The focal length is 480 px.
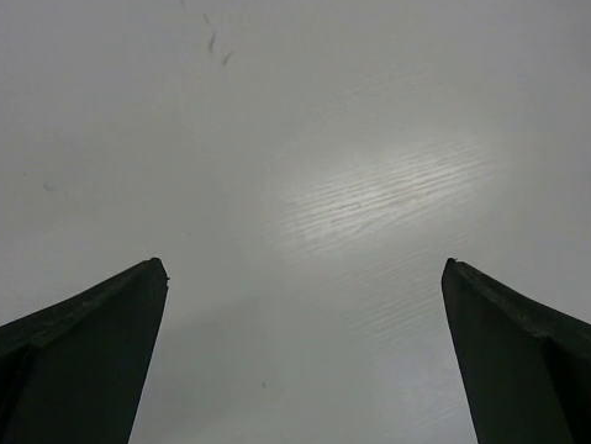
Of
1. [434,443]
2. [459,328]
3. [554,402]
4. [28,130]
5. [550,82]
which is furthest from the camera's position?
[550,82]

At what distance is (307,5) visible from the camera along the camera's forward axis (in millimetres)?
404

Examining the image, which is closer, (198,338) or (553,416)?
(553,416)

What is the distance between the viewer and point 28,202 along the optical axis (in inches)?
14.33

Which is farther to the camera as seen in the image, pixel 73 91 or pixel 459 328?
pixel 73 91

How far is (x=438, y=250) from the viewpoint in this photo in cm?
40.5

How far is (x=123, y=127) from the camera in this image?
37.7cm

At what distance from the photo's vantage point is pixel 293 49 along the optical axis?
0.40 metres

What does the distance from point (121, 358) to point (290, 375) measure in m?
0.28

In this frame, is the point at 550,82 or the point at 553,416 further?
the point at 550,82

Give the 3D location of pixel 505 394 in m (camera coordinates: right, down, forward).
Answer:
(0.044, 0.036, 0.099)

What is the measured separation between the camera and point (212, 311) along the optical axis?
37.7cm

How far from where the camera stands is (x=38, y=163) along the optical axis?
0.37 metres

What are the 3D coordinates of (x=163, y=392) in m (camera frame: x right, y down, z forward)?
(-0.098, 0.127, 0.368)

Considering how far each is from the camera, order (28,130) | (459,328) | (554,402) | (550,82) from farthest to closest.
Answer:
(550,82) > (28,130) > (459,328) > (554,402)

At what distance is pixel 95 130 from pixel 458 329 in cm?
32.7

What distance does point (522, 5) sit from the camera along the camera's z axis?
0.43 metres

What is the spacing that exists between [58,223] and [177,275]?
0.09 m

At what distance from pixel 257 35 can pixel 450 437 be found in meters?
0.37

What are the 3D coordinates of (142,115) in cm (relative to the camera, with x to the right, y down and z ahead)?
(-11.8, -8.3, 37.9)

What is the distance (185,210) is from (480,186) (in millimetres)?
250

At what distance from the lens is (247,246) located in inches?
15.10

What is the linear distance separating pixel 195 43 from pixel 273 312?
0.22 meters
